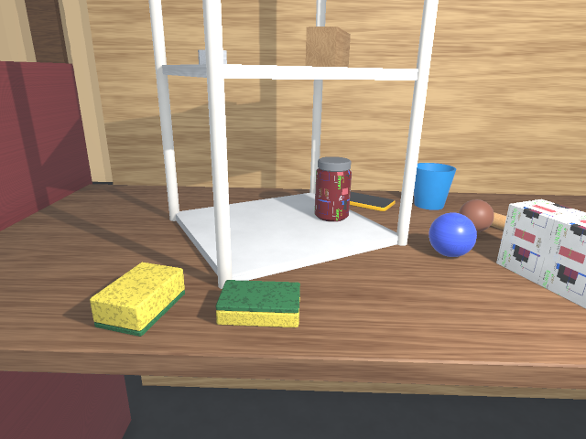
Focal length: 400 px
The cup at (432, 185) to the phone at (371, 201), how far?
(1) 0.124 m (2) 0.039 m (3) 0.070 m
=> 1
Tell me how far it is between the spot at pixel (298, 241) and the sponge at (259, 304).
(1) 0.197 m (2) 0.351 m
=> 1
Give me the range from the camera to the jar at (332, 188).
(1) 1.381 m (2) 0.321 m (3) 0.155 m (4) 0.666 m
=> 4
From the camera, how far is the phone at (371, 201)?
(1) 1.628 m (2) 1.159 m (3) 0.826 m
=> 3
